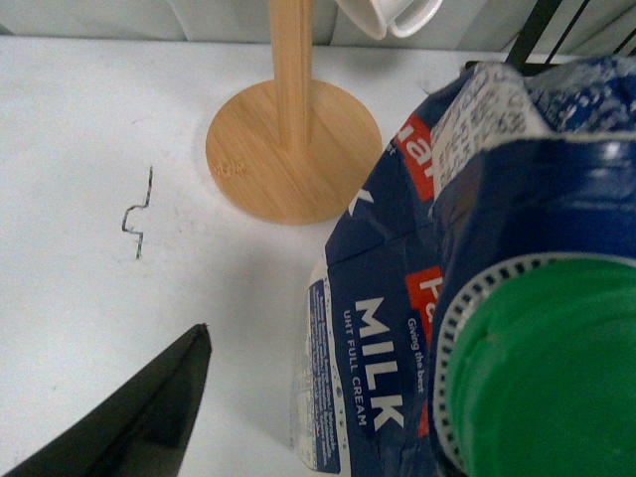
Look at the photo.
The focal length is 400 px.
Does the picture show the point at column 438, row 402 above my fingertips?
no
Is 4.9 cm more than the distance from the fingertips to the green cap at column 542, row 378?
no
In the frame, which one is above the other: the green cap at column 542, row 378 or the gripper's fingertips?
the gripper's fingertips
